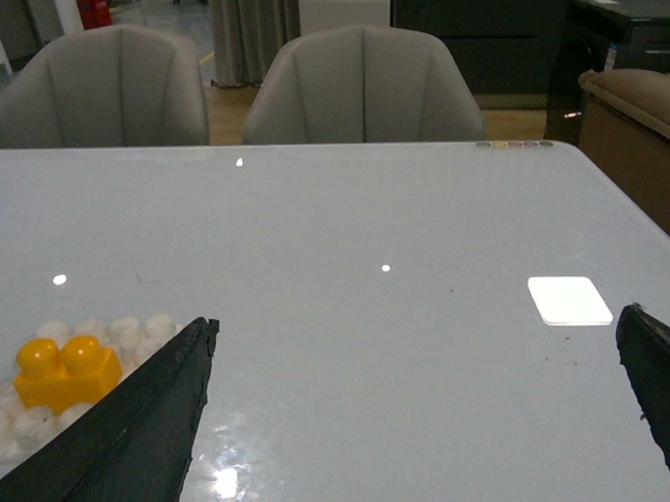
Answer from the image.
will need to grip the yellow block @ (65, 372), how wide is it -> Something like 1.9 inches.
